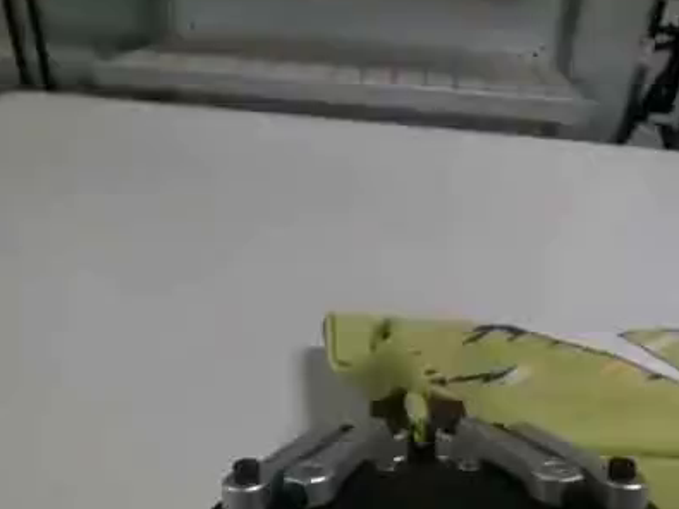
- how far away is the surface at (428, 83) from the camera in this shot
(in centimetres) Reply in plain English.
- Relative to the camera, the surface at (428, 83) sits at a depth of 106.1 cm.
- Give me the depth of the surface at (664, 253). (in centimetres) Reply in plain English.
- The camera sees the surface at (664, 253) at a depth of 35.9 cm.
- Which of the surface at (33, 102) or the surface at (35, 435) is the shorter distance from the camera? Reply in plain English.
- The surface at (33, 102) and the surface at (35, 435) differ in depth, and the closer of them is the surface at (35, 435).
